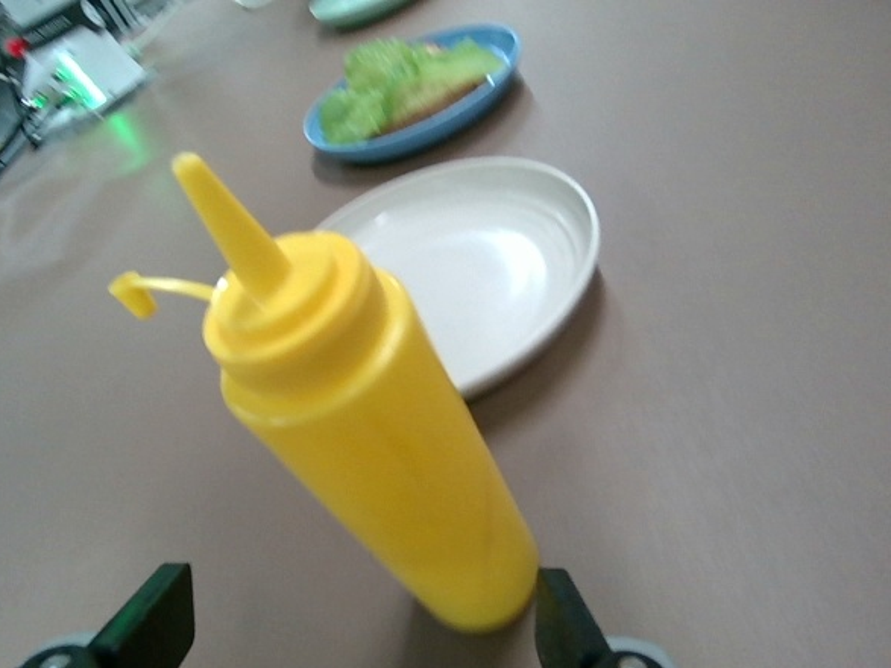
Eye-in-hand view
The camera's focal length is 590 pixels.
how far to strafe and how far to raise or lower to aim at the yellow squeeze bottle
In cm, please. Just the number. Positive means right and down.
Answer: [-0.4, -6.3]
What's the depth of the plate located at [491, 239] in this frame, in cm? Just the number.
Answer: 34.9
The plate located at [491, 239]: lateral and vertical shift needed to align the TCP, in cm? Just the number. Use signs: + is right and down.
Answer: [6.1, -11.3]
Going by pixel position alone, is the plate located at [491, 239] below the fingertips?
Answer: no
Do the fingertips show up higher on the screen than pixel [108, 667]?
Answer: yes
